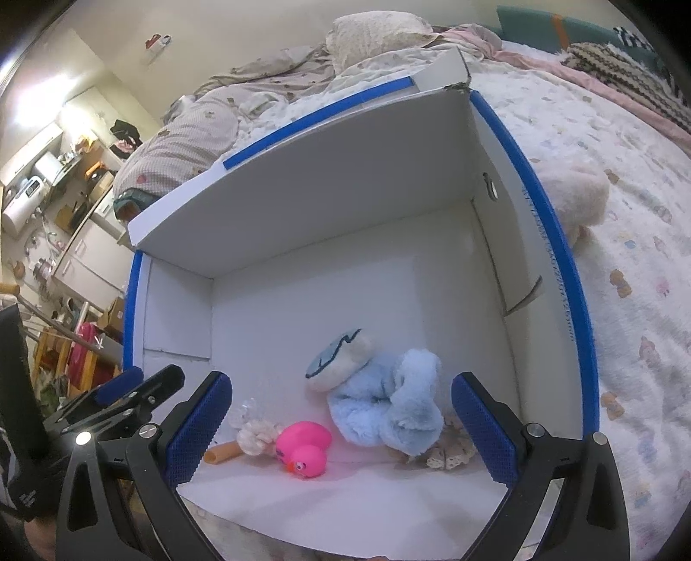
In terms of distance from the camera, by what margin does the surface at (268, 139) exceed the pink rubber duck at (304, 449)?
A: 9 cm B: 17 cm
B
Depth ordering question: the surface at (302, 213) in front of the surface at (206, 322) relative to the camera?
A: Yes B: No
A
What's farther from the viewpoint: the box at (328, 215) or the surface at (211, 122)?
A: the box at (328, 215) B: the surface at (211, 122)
B
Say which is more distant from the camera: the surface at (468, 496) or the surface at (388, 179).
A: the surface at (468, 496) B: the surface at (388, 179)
B
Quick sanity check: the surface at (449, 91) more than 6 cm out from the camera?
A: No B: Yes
B
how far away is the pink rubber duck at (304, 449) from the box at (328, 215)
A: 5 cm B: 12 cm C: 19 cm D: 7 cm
C
